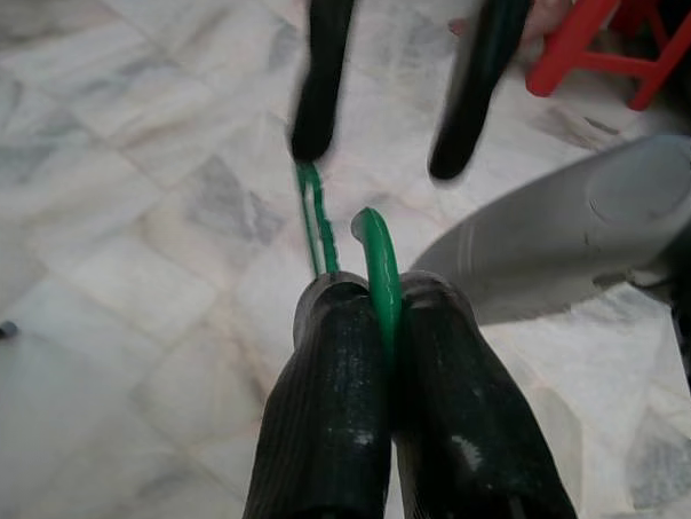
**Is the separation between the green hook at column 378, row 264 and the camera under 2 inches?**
No.

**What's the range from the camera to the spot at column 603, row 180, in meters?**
Roughly 0.274 meters.

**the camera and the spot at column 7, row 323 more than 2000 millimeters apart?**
No.

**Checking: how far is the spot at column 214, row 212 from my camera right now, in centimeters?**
Depth: 97.3 centimeters.

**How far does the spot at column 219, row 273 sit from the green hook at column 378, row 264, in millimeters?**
Looks like 874 millimeters.

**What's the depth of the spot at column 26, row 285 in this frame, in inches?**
The camera is 34.7 inches from the spot at column 26, row 285.

